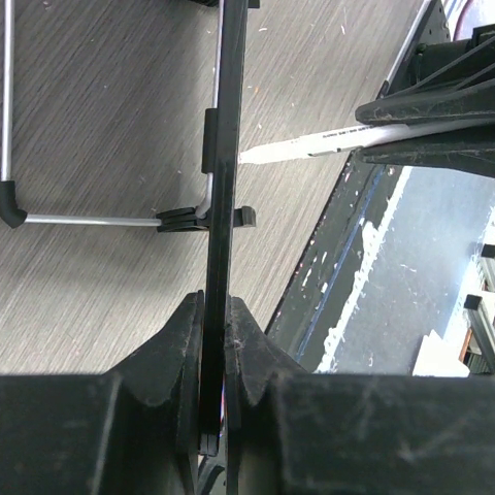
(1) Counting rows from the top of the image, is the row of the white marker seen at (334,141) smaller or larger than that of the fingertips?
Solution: The row number is smaller for the white marker seen at (334,141).
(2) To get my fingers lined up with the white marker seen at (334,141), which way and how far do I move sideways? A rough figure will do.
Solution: From here, 6cm to the right.
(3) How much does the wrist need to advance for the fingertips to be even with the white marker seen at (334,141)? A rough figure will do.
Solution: The white marker seen at (334,141) is 8cm ahead.
